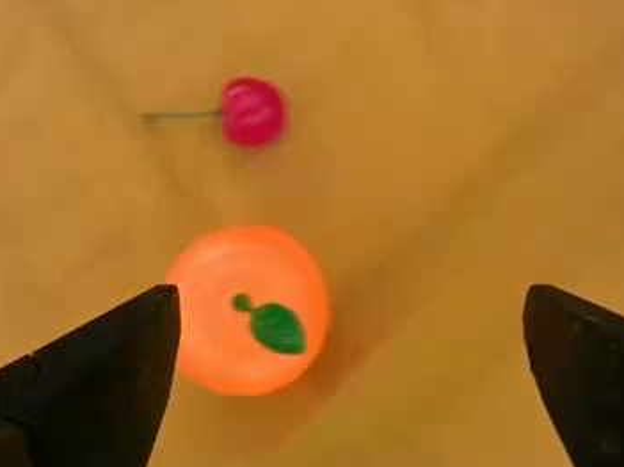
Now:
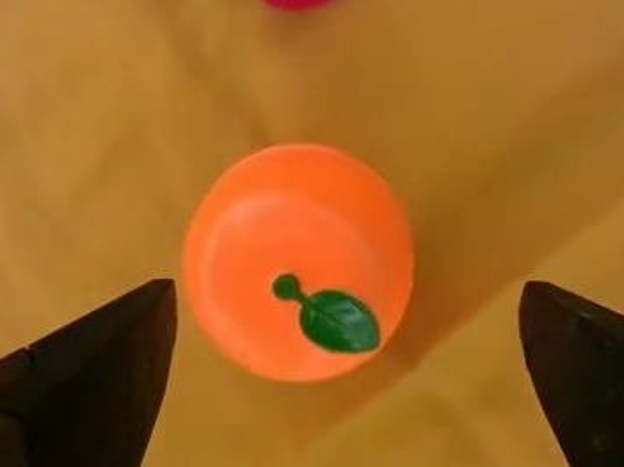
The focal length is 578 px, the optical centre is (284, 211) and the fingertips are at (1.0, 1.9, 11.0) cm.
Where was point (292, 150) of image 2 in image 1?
[245, 225]
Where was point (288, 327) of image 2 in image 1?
[241, 332]
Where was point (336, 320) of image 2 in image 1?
[277, 326]
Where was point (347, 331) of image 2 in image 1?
[285, 335]
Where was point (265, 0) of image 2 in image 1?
[227, 137]
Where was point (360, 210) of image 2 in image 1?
[294, 256]
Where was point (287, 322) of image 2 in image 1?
[240, 328]
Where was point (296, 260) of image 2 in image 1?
[249, 284]
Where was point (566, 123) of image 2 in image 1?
[432, 226]
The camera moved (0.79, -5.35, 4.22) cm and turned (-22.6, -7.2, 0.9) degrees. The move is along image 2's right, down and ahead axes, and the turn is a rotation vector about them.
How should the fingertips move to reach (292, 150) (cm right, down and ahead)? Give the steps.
In image 1: (245, 225)
Lens distortion: small
Corrected for the turn = (245, 225) rotated by (22.6, 7.2, -0.9) degrees = (317, -14)
Disparity in y = -14 - 150 = -164 px
Pixels from centre = -14 - 211 = -225 px
Depth = (focal length * move down - pixels from centre * move ahead) / disparity = (578 * (-5.35) - (-225) * 4.22) / (-164) = (-3092.3 - (-949.5)) / (-164) = -2142.8 / (-164) = 13.1 cm
Right of the camera = (x - centre x) * depth / focal length = (292 - 284) * 13.1 / 578 = 0.2 cm
Down from the camera = (y - centre y) * depth / focal length = (150 - 211) * 13.1 / 578 = -1.4 cm
Offset = (right, down, depth) - fingertips = (0.2, -1.4, 13.1) - (1.0, 1.9, 11.0) = (-0.8, -3.3, 2.1) cm
If I closed now, would that point be between the fingertips? no
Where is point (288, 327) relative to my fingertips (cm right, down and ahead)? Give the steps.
In image 1: (241, 332)
Lens distortion: small
Corrected for the turn = (241, 332) rotated by (22.6, 7.2, -0.9) degrees = (315, 101)
Disparity in y = 101 - 327 = -226 px
Pixels from centre = 101 - 211 = -110 px
Depth = (focal length * move down - pixels from centre * move ahead) / disparity = (578 * (-5.35) - (-110) * 4.22) / (-226) = (-3092.3 - (-464.2)) / (-226) = -2628.1 / (-226) = 11.6 cm
Right of the camera = (x - centre x) * depth / focal length = (288 - 284) * 11.6 / 578 = 0.1 cm
Down from the camera = (y - centre y) * depth / focal length = (327 - 211) * 11.6 / 578 = 2.3 cm
Offset = (right, down, depth) - fingertips = (0.1, 2.3, 11.6) - (1.0, 1.9, 11.0) = (-0.9, 0.4, 0.6) cm
If I closed now, would that point be between the fingertips? yes
